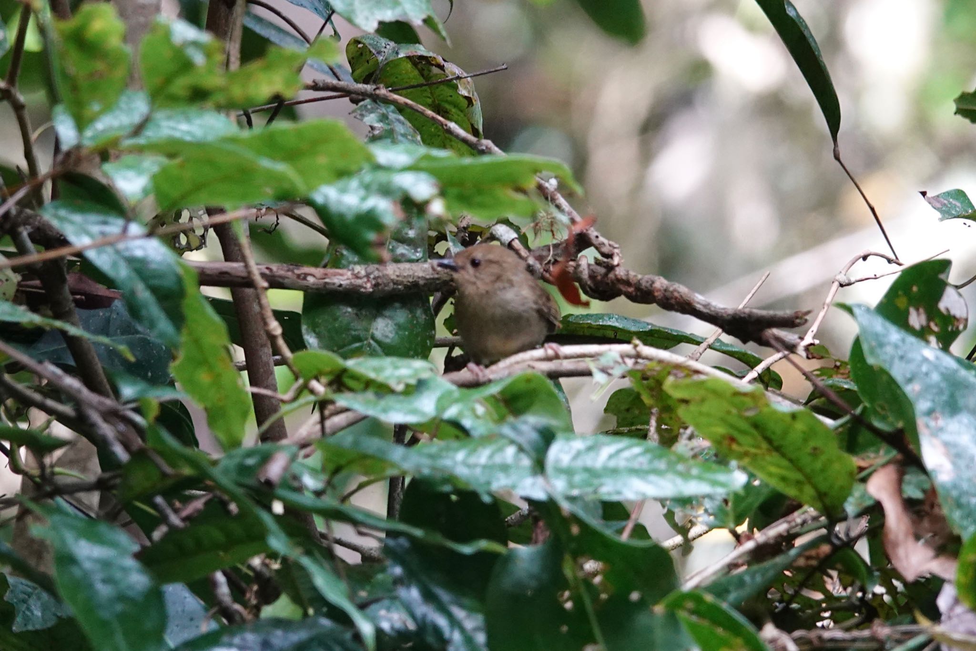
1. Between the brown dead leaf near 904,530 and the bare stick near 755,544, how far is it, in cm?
I get 8.4 cm.
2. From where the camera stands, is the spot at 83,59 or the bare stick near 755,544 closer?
The spot at 83,59 is nearer the lens.
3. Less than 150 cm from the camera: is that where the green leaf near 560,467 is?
yes
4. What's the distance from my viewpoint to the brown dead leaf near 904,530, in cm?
Depth: 75.2 cm.
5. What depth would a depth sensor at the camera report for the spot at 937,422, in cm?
Close to 75.5 cm.
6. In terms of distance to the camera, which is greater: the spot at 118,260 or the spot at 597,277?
I'd go with the spot at 597,277.
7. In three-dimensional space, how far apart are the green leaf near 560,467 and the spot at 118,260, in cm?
I'd say 23.8 cm.
